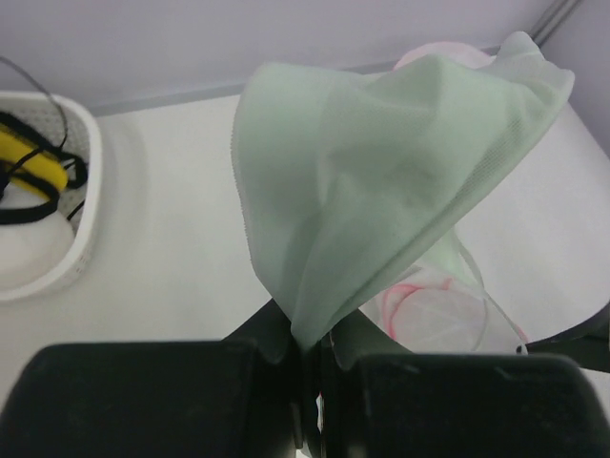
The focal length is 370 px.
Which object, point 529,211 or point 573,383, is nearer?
point 573,383

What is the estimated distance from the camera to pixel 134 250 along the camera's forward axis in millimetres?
458

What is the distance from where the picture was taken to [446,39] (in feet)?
2.243

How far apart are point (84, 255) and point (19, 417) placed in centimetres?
44.1

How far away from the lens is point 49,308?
16.38 inches

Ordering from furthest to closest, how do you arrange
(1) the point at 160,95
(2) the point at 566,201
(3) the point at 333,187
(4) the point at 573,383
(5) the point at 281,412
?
1. (2) the point at 566,201
2. (1) the point at 160,95
3. (3) the point at 333,187
4. (5) the point at 281,412
5. (4) the point at 573,383

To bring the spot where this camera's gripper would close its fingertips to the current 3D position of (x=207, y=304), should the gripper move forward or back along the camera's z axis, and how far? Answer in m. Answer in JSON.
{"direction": "forward", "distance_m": 0.298}

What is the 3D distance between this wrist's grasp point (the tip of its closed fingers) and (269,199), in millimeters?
67

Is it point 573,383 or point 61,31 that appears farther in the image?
point 61,31

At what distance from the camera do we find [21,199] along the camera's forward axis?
0.405 metres

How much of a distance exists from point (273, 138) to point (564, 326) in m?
0.583

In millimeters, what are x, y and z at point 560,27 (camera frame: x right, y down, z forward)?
(493, -397, 724)

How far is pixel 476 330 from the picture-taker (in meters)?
0.402

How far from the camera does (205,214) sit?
1.615ft

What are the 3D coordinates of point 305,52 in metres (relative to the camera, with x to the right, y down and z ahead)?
(-0.007, -0.282, 0.593)

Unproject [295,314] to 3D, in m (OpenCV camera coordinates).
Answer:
(-0.003, 0.020, 0.089)

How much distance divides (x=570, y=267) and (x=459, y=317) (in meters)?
0.267

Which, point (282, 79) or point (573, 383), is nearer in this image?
point (573, 383)

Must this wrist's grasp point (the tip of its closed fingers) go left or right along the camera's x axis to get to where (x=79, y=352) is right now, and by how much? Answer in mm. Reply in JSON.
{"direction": "left", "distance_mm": 22}

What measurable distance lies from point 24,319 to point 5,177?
0.159 m

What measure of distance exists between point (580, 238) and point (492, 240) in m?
0.159

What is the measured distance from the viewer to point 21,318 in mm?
407

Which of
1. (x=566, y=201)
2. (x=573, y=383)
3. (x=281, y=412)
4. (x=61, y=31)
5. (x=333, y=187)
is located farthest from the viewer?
(x=566, y=201)

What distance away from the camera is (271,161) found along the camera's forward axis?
8.7cm

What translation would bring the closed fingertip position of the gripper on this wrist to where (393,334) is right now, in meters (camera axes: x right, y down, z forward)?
(0.088, 0.092, 0.247)

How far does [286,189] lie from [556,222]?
0.633 meters

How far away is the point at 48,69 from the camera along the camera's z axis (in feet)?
1.533
